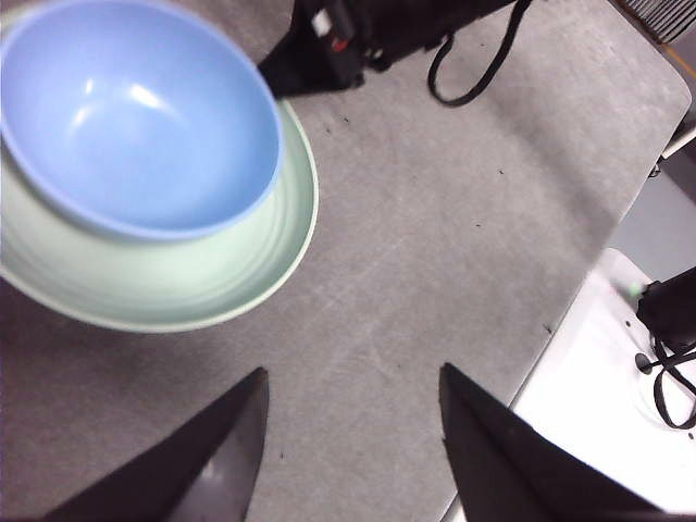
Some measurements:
please estimate depth for the point at (655, 378)
[centimetres] Answer in JSON.
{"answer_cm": 44.9}
What's the range from the camera to the point at (58, 486) (centimetres)? Answer in JSON.
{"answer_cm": 23.6}
Could you tell me how far apart the point at (302, 141) and the point at (58, 486) really are (centimetres)? Answer in JSON.
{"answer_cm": 24.3}
From the camera's viewpoint, is the point at (302, 141) closer in than the point at (60, 236)? Answer in JSON.
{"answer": false}
How far are the point at (655, 378) and the point at (255, 422) from each other (centimetres)? Answer in JSON.
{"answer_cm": 45.5}
